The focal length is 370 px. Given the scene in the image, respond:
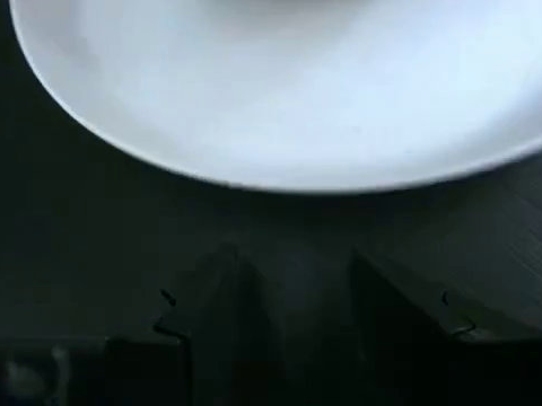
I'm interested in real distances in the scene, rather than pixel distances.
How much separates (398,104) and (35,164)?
0.141m

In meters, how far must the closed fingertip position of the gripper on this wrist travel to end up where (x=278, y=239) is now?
0.014

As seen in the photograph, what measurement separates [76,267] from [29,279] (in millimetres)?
18

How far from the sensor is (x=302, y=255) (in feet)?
0.384

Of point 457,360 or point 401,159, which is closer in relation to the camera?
point 457,360

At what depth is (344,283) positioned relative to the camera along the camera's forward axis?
0.368ft

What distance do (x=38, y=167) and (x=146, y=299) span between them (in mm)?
75

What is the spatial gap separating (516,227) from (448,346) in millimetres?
69

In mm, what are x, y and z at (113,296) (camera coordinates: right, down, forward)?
(-53, 31, 122)

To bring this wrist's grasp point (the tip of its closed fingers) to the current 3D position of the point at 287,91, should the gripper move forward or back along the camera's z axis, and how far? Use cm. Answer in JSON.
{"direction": "forward", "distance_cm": 2.4}

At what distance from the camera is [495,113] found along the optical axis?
0.116 metres

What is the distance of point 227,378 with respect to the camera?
0.330ft

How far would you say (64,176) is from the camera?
0.142 m

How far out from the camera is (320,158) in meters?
0.120

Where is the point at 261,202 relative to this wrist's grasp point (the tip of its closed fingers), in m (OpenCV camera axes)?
(-0.012, -0.018, 0.016)

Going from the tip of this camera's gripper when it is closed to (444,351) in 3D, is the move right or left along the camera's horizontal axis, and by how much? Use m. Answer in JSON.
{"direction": "right", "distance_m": 0.021}

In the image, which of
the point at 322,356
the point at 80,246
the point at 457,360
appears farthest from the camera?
the point at 80,246

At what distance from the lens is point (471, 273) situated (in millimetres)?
109

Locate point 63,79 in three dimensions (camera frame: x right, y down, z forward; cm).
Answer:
(-7.4, -4.4, 13.0)

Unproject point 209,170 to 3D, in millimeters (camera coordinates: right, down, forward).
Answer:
(-18, -10, 109)

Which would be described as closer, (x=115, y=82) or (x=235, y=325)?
(x=235, y=325)

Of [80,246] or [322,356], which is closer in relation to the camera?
[322,356]

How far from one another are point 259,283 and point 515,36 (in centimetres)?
12.2

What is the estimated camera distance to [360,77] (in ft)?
0.430

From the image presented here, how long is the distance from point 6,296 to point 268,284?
9.5 centimetres

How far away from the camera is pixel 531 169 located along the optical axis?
116mm

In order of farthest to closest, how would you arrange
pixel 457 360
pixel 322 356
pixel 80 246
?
1. pixel 80 246
2. pixel 322 356
3. pixel 457 360
